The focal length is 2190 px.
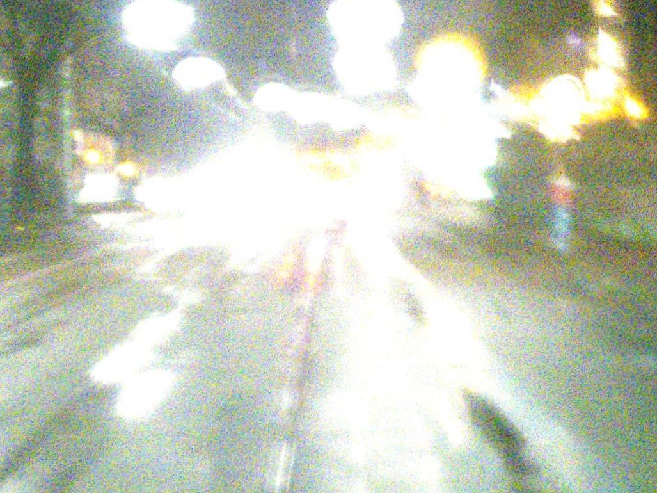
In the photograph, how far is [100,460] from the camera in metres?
11.4

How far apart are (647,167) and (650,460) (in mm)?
34355

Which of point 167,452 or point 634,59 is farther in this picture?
point 634,59

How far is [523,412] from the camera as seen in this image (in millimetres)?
14059

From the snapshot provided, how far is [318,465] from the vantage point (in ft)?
37.3

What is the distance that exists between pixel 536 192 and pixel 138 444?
60.0 m

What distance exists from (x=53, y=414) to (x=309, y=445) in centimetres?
294

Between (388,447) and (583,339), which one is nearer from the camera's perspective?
(388,447)

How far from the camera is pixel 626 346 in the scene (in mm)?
19283

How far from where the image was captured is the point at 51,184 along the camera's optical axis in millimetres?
69974

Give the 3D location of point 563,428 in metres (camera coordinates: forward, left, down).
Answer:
(13.22, -1.41, 1.08)

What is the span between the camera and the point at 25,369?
55.7 feet

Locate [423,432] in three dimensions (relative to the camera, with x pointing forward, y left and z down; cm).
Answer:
(1266, -55, 107)

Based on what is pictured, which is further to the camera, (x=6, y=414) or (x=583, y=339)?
(x=583, y=339)

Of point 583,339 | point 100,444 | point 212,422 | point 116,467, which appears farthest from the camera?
point 583,339

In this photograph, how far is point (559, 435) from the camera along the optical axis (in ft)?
42.0

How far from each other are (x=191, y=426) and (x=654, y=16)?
50.0 meters

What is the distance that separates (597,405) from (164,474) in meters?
4.24

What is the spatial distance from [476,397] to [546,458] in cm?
257

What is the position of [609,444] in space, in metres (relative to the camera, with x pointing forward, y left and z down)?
(12.15, -1.56, 1.09)

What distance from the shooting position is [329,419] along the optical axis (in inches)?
532

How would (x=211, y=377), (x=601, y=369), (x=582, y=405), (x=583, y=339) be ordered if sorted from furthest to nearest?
(x=583, y=339)
(x=601, y=369)
(x=211, y=377)
(x=582, y=405)

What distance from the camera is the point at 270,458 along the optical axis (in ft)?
38.1
